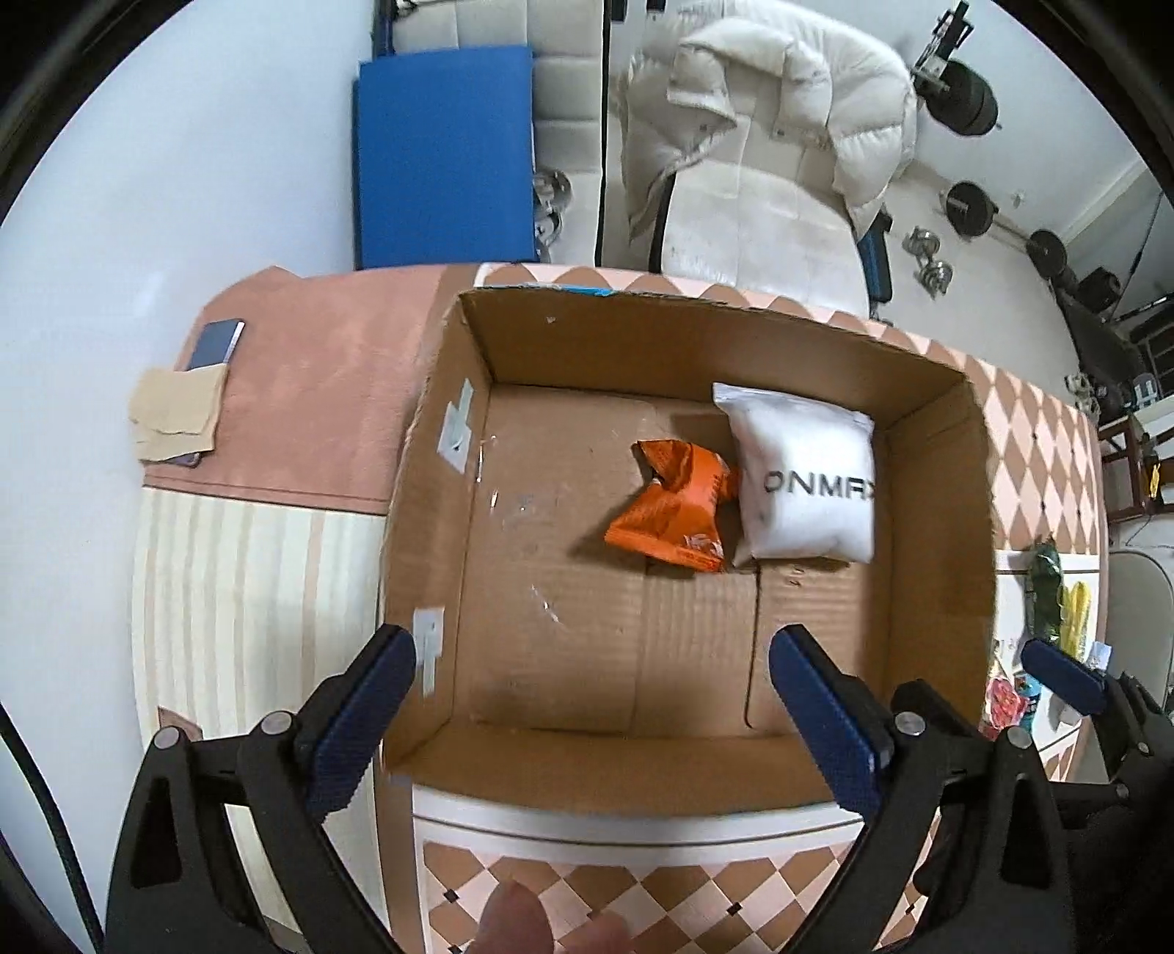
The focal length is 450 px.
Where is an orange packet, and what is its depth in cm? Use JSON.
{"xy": [670, 525], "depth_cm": 24.5}
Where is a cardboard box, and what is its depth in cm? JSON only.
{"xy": [585, 674], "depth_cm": 27.3}
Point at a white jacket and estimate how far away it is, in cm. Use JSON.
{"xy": [674, 127], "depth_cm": 65.3}
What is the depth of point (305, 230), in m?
0.47
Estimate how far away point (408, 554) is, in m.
0.20
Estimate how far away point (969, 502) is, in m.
0.21
